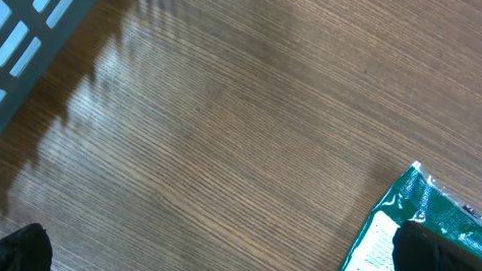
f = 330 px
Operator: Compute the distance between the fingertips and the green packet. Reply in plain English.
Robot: 21.4 cm.
